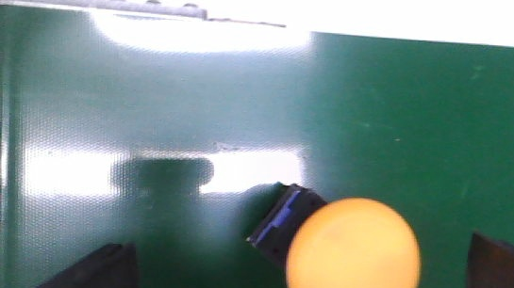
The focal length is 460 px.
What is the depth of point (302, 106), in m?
0.20
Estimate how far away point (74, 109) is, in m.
0.17
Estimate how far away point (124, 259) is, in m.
0.09
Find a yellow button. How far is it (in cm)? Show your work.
Location: (353, 265)
Opposite edges: (286, 268), (421, 268)
Size in pixels = 421 − 286 = 135 px
Physical size ≈ 4.3 cm
Distance = focal length × physical size ÷ size in pixels = 460 × 4.3 ÷ 135 = 14.7 cm
